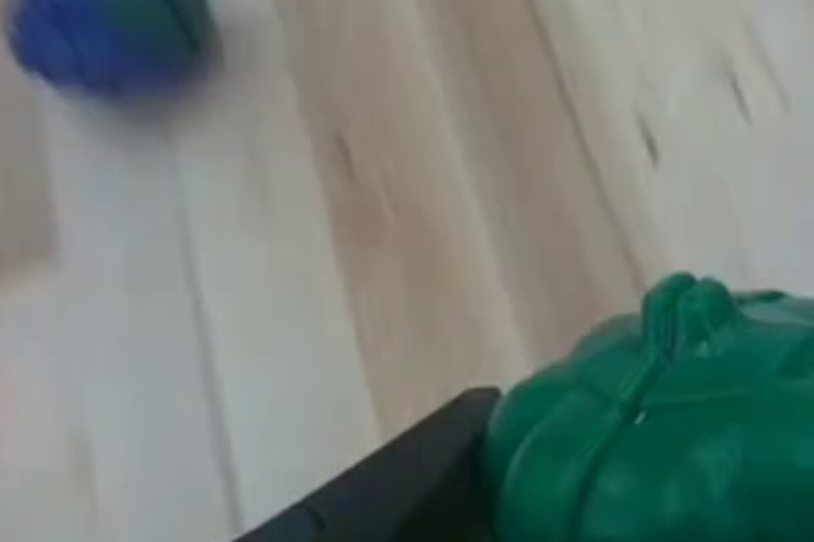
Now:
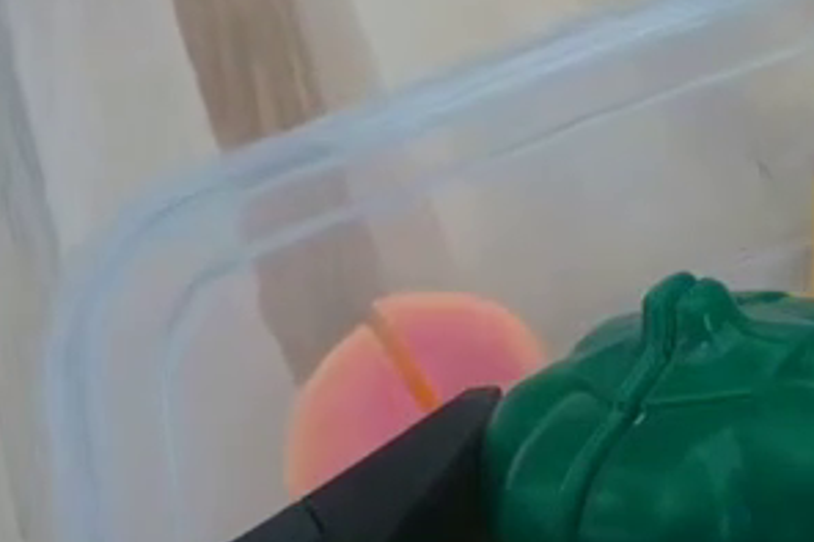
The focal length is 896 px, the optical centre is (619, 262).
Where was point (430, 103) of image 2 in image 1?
out of view
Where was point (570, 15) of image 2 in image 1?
out of view
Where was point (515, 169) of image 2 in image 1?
out of view
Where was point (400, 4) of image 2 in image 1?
out of view
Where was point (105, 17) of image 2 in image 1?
out of view
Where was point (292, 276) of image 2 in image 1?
out of view
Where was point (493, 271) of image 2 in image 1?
out of view
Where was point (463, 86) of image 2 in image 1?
out of view
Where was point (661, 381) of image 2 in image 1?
on the gripper
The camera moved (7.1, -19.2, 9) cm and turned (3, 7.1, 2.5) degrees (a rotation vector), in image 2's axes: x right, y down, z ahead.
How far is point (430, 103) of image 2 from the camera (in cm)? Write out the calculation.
Match in image 1: out of view, so can't triangulate
Depth by eye ≈ 13.5 cm
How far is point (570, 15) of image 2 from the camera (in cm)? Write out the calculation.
Match in image 1: out of view, so can't triangulate
Depth by eye ≈ 21.5 cm
